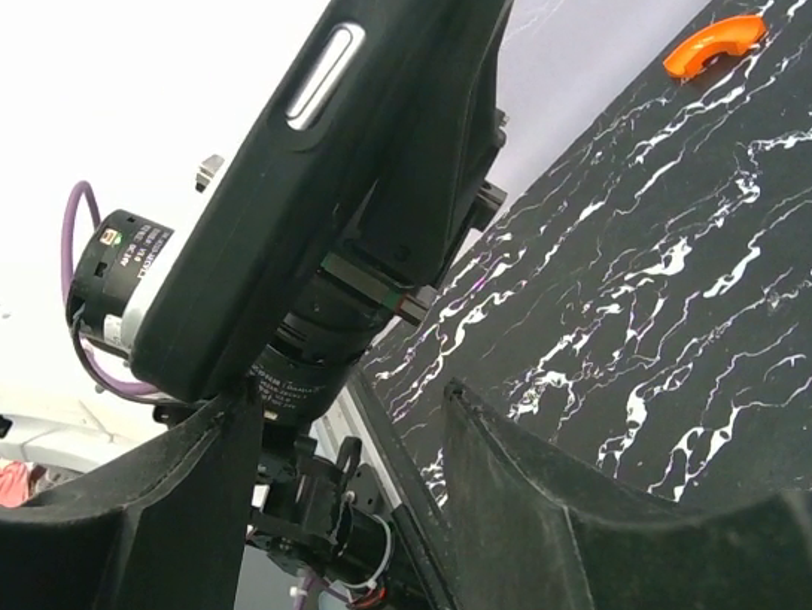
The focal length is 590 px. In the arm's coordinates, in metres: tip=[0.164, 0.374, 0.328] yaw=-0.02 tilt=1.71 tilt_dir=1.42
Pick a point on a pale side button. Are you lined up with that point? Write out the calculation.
Pale side button: at (322, 75)
Where the gripper would land if lowered vertically: below the image
Gap right in the image: about 0.053 m
Gap up in the image: about -0.018 m, ignoring height (the point only appears above the landing spot because of the viewpoint)
Image right, in the arm's axes = (cos(yaw), sin(yaw)) = (cos(-0.02), sin(-0.02)) = (1.000, -0.020)
Image up, in the arm's axes = (-sin(yaw), cos(yaw)) = (0.020, 1.000)
Move = gap right * image right + gap up * image up = 0.053 * (1.000, -0.020) + (-0.018) * (0.020, 1.000) = (0.053, -0.019) m
Target = tip + move = (0.164, 0.374) + (0.053, -0.019) = (0.217, 0.355) m
Length of the move = sqrt(0.053^2 + (-0.019)^2) = 0.056 m
Lined up (within 0.02 m)? 0.056 >= 0.02, so no
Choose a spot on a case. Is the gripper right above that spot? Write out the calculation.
Case: at (327, 176)
Where the gripper would land if lowered vertically: below the image
Gap right in the image: about 0.046 m
Gap up in the image: about -0.026 m, ignoring height (the point only appears above the landing spot because of the viewpoint)
Image right, in the arm's axes = (cos(yaw), sin(yaw)) = (cos(-0.02), sin(-0.02)) = (1.000, -0.020)
Image up, in the arm's axes = (-sin(yaw), cos(yaw)) = (0.020, 1.000)
Move = gap right * image right + gap up * image up = 0.046 * (1.000, -0.020) + (-0.026) * (0.020, 1.000) = (0.045, -0.027) m
Target = tip + move = (0.164, 0.374) + (0.045, -0.027) = (0.209, 0.347) m
Length of the move = sqrt(0.045^2 + (-0.027)^2) = 0.052 m
Lined up (within 0.02 m)? 0.052 >= 0.02, so no
